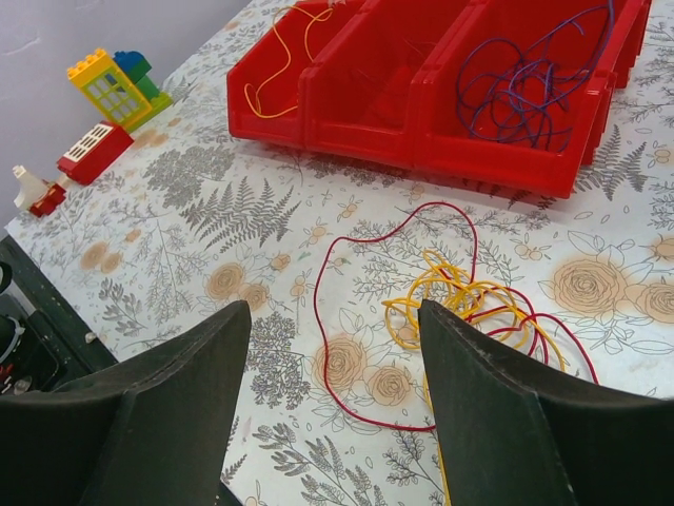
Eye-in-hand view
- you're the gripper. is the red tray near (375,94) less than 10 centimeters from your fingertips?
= No.
